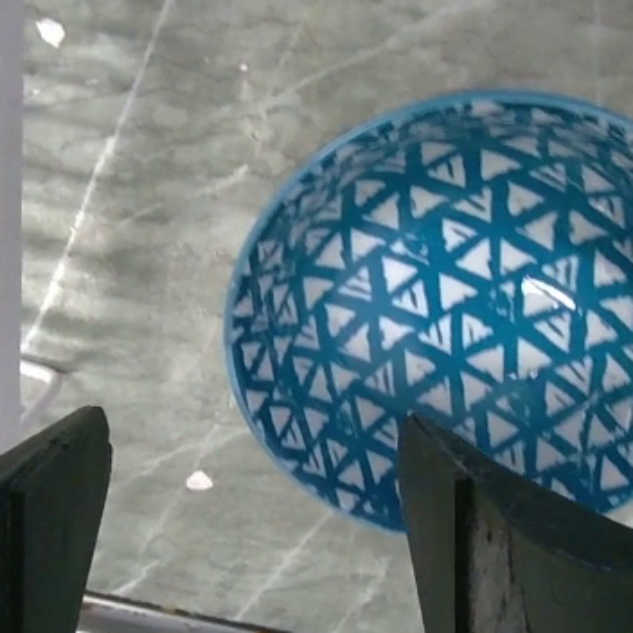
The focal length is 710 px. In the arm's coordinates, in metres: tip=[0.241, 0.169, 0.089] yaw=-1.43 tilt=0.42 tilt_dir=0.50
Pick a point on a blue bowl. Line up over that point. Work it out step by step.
Blue bowl: pixel (508, 267)
Going straight down, the gripper lands at: (296, 318)
Gap right in the image ≈ 0.057 m
Gap up in the image ≈ 0.009 m
Image right, in the arm's axes = (cos(yaw), sin(yaw)) = (cos(-1.43), sin(-1.43)) = (0.140, -0.990)
Image up, in the arm's axes = (-sin(yaw), cos(yaw)) = (0.990, 0.140)
Move = gap right · image right + gap up · image up = 0.057 · (0.140, -0.990) + 0.009 · (0.990, 0.140) = (0.017, -0.055) m
Target = tip + move = (0.241, 0.169) + (0.017, -0.055) = (0.258, 0.114) m
Distance to move = √(0.017² + (-0.055)²) = 0.058 m
Lined up to begin with (within 0.02 m)? 0.058 ≥ 0.02, so no
